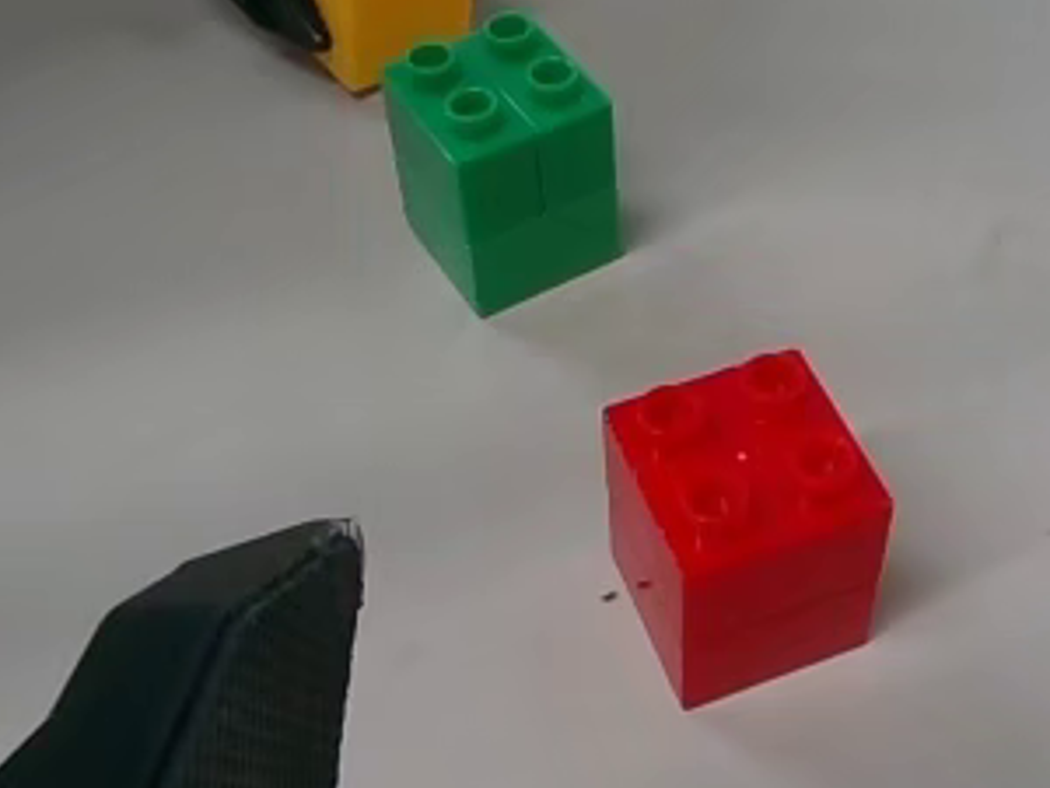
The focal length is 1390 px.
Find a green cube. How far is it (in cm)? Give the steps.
Pixel: (505, 159)
Opposite edges: (462, 41), (556, 282)
Span in the image = sqrt((556 - 462)^2 + (282 - 41)^2) = 259 px
Actual span: about 4.6 cm
Distance from the camera = focal length * actual span / span in the image = 1390 * 4.6 / 259 = 24.7 cm
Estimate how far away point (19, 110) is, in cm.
29.5
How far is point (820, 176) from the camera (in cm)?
27.8
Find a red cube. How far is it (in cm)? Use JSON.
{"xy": [747, 492], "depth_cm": 18.6}
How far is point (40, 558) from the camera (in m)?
0.224
